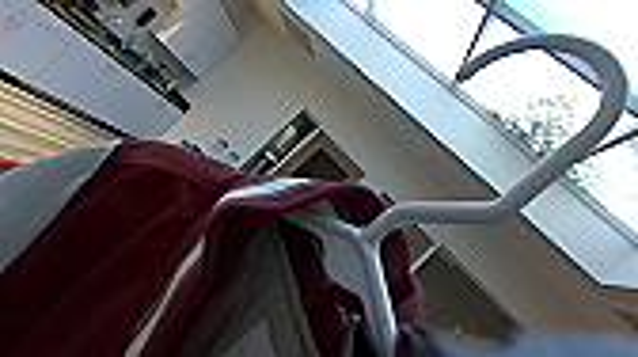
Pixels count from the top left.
Along the camera's viewing axis, point column 601, row 260 is 2.93 m out.
In this image, the depth of point column 586, row 214 is roughly 3.01 m.
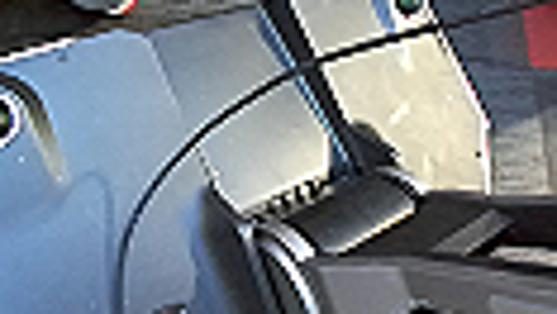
Along the camera's viewing axis, point column 497, row 116 is 1.14 m out.
In this image, the depth of point column 2, row 202 is roughly 0.35 m.
